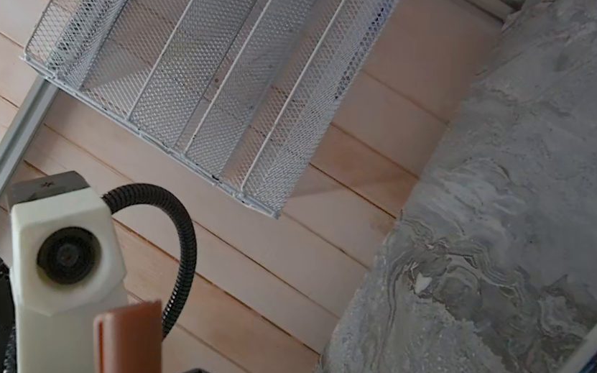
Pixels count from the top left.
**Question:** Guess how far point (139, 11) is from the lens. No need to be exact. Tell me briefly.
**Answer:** Point (139, 11) is at a depth of 0.53 metres.

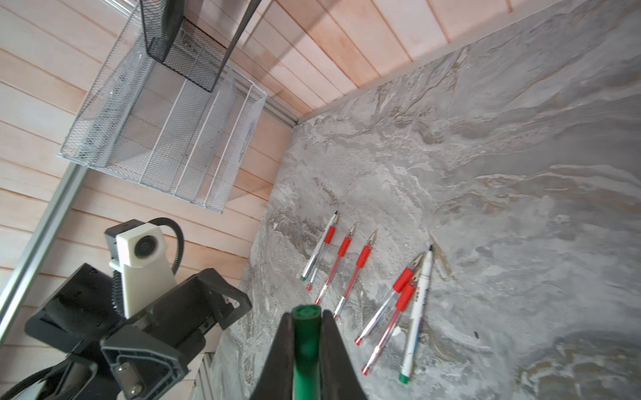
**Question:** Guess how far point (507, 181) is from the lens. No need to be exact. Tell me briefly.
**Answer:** Point (507, 181) is at a depth of 0.22 metres.

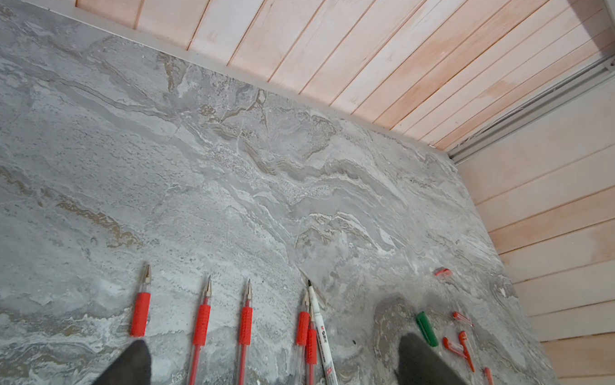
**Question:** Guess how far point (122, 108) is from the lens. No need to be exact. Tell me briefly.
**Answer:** Point (122, 108) is at a depth of 0.29 metres.

